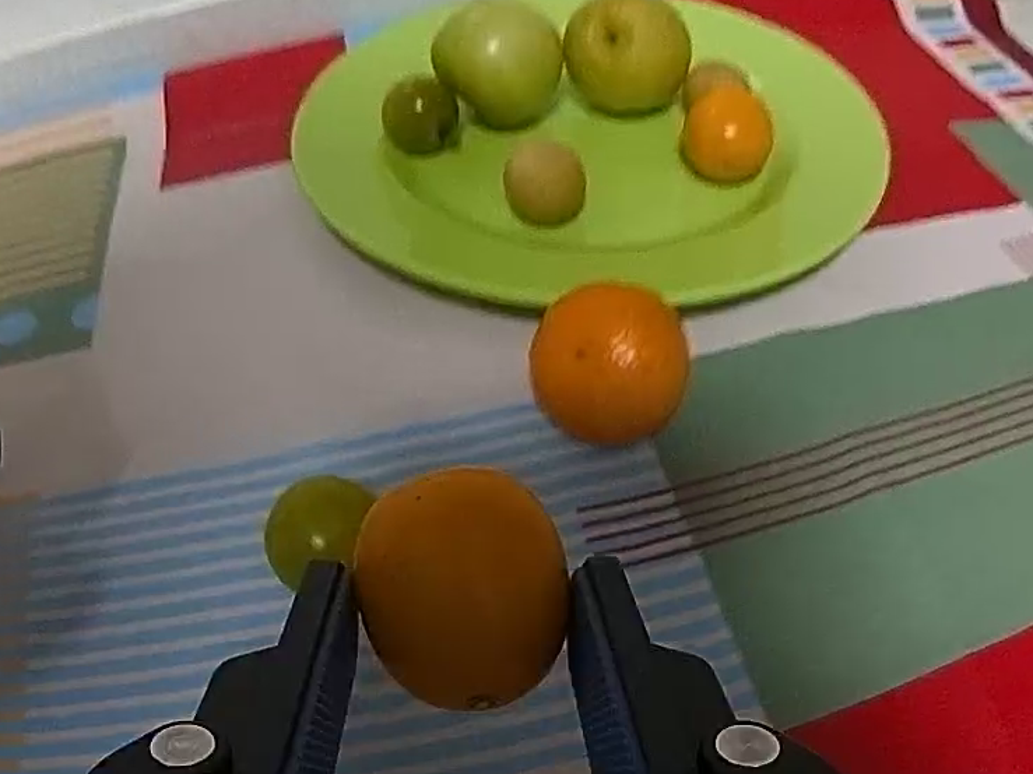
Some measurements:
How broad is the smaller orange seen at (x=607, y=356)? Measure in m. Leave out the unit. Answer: 0.039
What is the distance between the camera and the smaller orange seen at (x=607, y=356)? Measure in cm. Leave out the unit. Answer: 20.0
